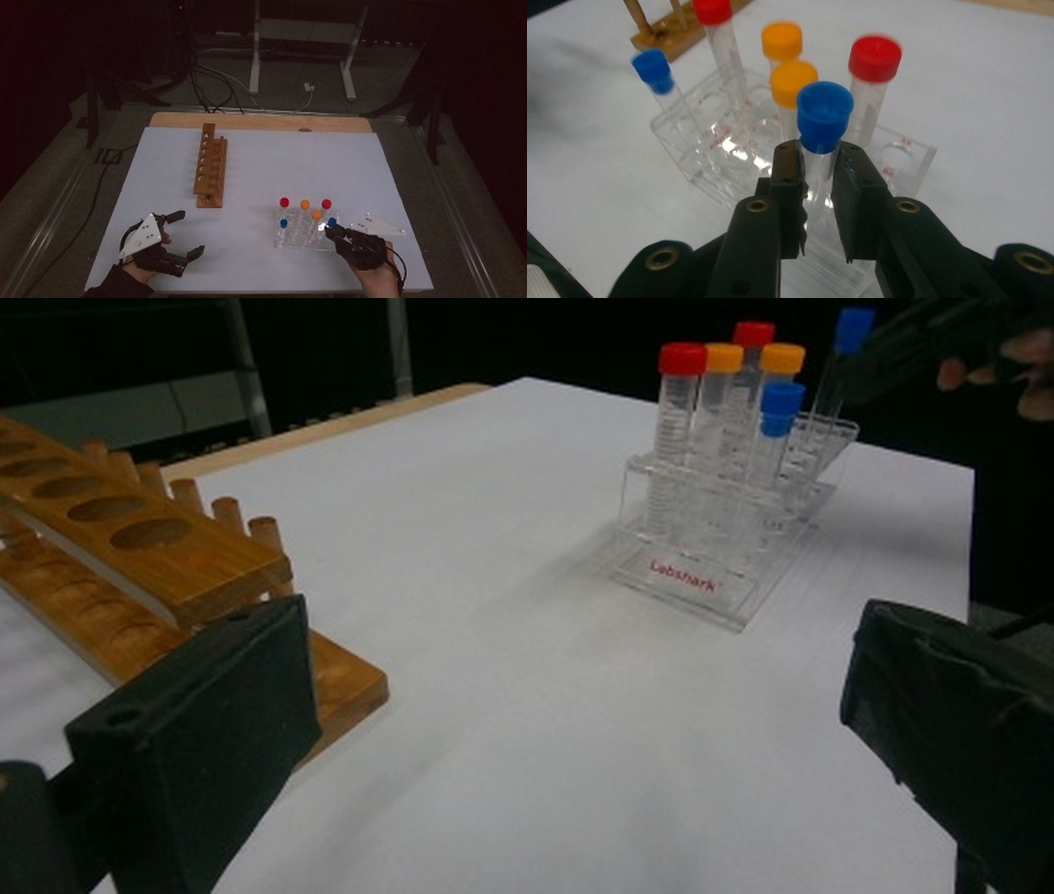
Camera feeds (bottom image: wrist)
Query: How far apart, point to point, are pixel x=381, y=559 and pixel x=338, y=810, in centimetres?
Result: ~17.1 centimetres
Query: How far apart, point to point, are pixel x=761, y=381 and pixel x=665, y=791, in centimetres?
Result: ~22.7 centimetres
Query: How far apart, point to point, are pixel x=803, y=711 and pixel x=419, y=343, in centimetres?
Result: ~153.7 centimetres
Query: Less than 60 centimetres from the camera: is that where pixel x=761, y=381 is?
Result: Yep
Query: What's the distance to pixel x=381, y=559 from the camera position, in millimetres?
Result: About 327 millimetres.
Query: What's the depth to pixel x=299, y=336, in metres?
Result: Somewhere near 2.178 metres.
